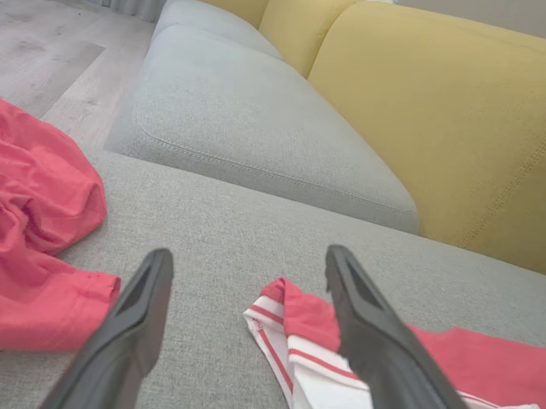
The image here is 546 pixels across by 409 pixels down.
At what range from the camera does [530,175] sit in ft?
2.11

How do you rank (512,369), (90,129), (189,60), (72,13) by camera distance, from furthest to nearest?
(72,13)
(90,129)
(189,60)
(512,369)

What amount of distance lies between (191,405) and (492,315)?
1.015 feet

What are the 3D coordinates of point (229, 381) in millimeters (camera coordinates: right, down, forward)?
(-24, 95, 203)

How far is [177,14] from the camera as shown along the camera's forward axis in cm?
175.7

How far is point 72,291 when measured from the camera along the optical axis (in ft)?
0.66

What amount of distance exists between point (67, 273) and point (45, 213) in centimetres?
4.1

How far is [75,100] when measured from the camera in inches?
53.79

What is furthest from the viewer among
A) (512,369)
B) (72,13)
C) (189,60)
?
(72,13)

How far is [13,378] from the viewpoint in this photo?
161 millimetres

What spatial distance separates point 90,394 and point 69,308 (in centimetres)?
15.1

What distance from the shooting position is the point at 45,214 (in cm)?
22.5

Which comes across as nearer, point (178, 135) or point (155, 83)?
point (178, 135)

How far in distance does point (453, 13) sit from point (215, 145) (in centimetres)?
120.6

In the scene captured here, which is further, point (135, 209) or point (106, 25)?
point (106, 25)

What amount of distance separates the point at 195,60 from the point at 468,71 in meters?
0.58

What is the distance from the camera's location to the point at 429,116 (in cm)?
85.2

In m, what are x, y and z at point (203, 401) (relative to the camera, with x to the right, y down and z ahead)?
(-0.035, 0.099, 0.188)

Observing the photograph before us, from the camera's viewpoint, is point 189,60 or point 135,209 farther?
point 189,60

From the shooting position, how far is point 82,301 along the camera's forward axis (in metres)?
0.20

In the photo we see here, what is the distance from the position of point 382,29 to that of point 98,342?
48.77 inches

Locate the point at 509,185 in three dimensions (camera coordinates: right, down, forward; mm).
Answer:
(386, -31, 659)

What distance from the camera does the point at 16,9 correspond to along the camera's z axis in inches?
83.48
